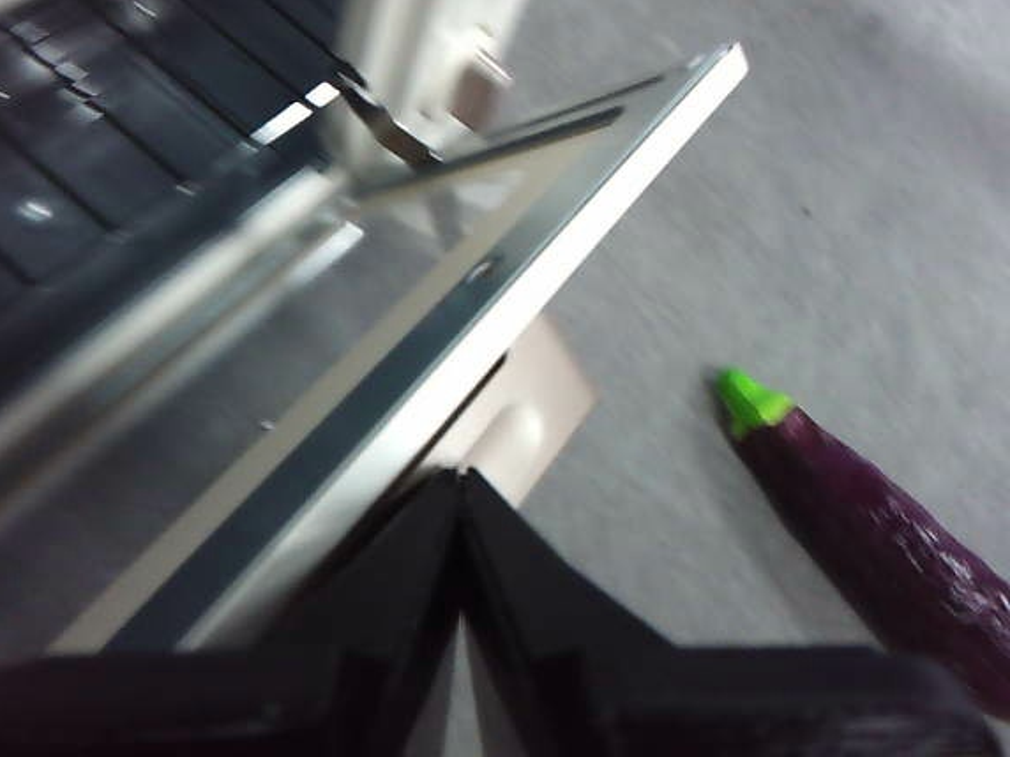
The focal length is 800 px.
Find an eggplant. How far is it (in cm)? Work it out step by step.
Location: (926, 593)
Edge pixels: (833, 581), (909, 496)
Size in the image = sqrt((909 - 833)^2 + (581 - 496)^2) = 114 px
True size ≈ 4.5 cm
Depth = focal length * true size / size in the image = 800 * 4.5 / 114 = 31.6 cm
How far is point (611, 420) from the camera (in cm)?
33.5
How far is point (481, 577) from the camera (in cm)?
9.9
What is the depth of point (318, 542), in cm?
10.4
